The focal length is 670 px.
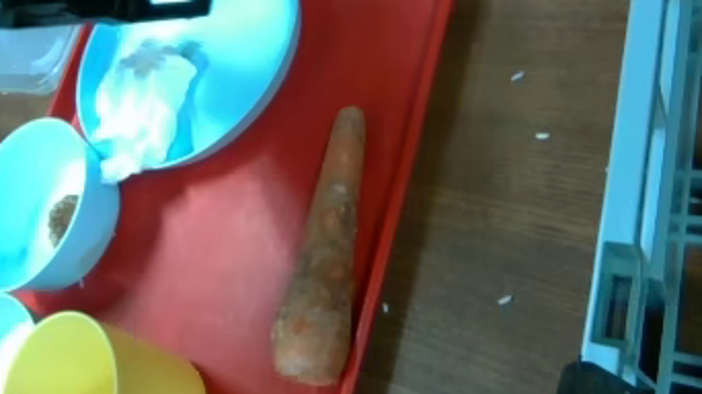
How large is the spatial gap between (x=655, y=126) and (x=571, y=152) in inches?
3.97

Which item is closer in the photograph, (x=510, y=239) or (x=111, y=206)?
(x=510, y=239)

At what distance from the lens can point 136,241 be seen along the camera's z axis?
413mm

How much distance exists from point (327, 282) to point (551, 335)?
9.8cm

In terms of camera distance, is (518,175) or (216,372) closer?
(518,175)

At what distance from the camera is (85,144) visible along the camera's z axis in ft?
1.343

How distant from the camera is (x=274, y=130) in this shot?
1.298ft

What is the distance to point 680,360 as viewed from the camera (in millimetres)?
264

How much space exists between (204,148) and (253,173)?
0.109 ft

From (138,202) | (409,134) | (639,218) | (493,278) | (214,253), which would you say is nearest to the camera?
(639,218)

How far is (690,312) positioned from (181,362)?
9.20 inches

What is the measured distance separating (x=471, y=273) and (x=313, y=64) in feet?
0.522

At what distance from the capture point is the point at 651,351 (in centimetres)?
27.3

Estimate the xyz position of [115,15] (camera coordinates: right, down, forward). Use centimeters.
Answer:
(-11.3, -8.7, 30.3)

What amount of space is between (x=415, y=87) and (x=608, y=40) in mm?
94

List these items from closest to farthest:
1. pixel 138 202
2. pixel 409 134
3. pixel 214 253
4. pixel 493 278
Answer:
1. pixel 493 278
2. pixel 409 134
3. pixel 214 253
4. pixel 138 202

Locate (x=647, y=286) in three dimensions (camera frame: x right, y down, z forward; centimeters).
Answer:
(9.3, 2.8, 22.9)

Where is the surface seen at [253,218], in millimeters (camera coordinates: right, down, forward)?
(-57, 12, 380)

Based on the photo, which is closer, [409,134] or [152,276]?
[409,134]

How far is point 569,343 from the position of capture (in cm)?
29.5

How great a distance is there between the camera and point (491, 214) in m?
0.326

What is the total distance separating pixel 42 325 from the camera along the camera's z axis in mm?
307

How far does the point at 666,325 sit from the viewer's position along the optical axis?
10.54 inches
